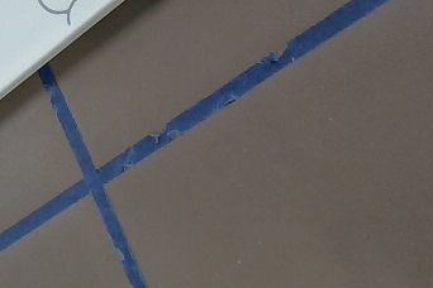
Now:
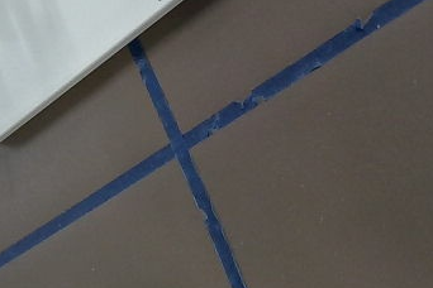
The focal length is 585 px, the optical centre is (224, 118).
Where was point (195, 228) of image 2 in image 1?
[112, 268]
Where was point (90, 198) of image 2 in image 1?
[3, 235]
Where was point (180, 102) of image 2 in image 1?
[93, 135]
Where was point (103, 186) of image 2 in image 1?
[16, 222]
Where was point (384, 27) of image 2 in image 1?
[299, 60]
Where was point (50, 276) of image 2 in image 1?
out of view
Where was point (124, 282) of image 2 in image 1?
out of view
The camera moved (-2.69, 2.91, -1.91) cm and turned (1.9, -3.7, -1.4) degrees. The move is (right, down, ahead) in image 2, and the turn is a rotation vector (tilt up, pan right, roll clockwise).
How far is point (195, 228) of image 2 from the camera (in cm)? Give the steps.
In image 1: (112, 268)
Lens distortion: small
Corrected for the turn = (112, 268) rotated by (-1.9, 3.7, 1.4) degrees = (146, 285)
Shift in y = 285 - 228 = 57 px
Pixels from centre = 285 - 118 = 167 px
Depth = (focal length * move down - pixels from centre * move ahead) / shift = (585 * 2.91 - 167 * (-1.91)) / 57 = (1702.35 - (-318.97)) / 57 = 2021.32 / 57 = 35.5 cm
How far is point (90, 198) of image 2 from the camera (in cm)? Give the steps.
In image 1: (3, 235)
Lens distortion: small
Corrected for the turn = (3, 235) rotated by (-1.9, 3.7, 1.4) degrees = (41, 248)
Shift in y = 248 - 198 = 50 px
Pixels from centre = 248 - 118 = 130 px
Depth = (focal length * move down - pixels from centre * move ahead) / shift = (585 * 2.91 - 130 * (-1.91)) / 50 = (1702.35 - (-248.3)) / 50 = 1950.65 / 50 = 39.0 cm
